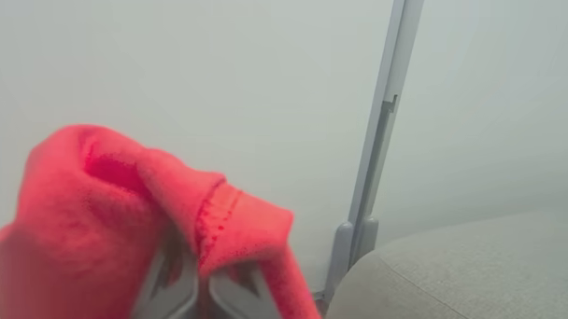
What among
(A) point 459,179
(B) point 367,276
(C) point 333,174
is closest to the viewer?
(B) point 367,276

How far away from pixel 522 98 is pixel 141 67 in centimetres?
94.0

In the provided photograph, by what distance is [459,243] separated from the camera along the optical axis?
0.678 m

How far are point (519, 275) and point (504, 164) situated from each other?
0.726 meters

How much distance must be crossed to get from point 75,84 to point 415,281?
52.2cm

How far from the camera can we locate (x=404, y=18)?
0.915 meters

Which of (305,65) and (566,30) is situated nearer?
(305,65)

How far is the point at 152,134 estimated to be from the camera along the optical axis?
2.245ft

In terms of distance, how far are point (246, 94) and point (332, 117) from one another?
7.77 inches

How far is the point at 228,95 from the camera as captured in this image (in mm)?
743

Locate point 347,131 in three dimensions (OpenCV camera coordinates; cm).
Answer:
(12.0, -5.2, 92.3)

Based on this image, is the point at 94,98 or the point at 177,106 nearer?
the point at 94,98

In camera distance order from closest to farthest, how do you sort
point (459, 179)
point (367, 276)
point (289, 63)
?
1. point (367, 276)
2. point (289, 63)
3. point (459, 179)

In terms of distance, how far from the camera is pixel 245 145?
792 mm

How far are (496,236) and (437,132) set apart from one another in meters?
0.395

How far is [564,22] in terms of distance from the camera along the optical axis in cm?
116.0

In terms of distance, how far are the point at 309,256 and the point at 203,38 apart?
513 mm

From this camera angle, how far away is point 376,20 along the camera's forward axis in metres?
0.874

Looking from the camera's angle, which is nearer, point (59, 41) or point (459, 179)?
point (59, 41)

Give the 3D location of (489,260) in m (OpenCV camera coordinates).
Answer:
(0.266, 0.134, 0.627)

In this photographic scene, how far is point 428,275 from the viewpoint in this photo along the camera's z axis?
1.997ft

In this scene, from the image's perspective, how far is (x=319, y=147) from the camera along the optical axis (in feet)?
2.927

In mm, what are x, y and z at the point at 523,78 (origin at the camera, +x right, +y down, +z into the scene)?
(551, -185, 1157)
